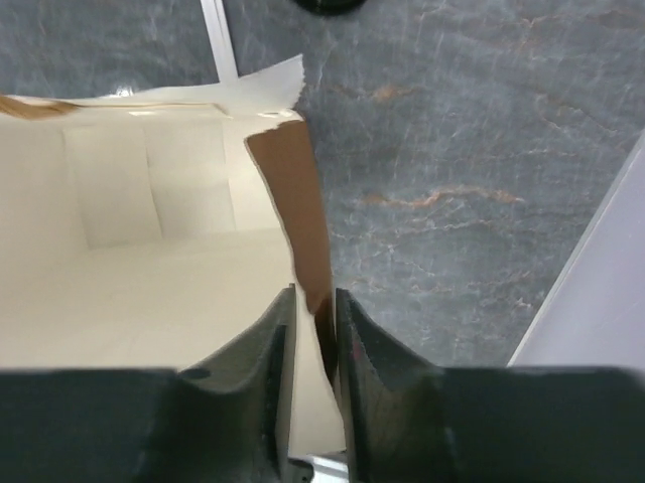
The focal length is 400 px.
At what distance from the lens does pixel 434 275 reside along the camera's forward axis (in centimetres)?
42.0

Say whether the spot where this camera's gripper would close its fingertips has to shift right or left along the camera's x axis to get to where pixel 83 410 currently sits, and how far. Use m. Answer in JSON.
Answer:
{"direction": "left", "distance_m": 0.018}

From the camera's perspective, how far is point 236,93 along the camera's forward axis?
0.350 metres

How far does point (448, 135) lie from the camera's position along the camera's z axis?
1.258ft

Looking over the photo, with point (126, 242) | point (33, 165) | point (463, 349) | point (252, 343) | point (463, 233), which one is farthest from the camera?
point (463, 349)

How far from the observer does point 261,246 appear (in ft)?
1.128

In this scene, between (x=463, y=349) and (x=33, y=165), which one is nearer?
(x=33, y=165)

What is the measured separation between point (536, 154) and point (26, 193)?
458mm

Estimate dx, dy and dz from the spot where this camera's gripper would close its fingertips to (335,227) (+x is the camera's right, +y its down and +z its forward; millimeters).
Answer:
(16, -35, 246)

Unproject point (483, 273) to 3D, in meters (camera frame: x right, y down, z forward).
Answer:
(0.177, 0.033, 0.426)

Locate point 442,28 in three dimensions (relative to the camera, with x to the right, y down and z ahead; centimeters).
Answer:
(11.2, -19.6, 35.8)

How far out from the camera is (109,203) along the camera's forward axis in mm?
357

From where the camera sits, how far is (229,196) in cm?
36.9

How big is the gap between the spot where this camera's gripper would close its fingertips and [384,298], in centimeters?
28.3

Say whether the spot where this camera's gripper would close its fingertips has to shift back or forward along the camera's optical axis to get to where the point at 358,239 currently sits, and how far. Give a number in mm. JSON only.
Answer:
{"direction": "forward", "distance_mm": 252}

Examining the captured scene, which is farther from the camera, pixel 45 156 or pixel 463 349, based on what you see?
pixel 463 349

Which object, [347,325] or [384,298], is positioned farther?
[384,298]

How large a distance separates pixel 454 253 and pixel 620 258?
0.180 m

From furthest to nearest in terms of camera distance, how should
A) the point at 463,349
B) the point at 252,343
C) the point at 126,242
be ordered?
the point at 463,349 > the point at 126,242 > the point at 252,343

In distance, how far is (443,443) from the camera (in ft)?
0.101

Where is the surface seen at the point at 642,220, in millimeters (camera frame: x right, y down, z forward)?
(342, -23, 414)

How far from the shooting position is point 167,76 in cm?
34.3

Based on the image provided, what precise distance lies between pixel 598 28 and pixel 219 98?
14.36 inches

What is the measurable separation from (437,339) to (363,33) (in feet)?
1.063

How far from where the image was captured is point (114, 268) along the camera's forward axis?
323 mm

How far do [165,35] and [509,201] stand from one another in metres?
0.364

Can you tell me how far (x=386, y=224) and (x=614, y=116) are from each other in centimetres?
25.8
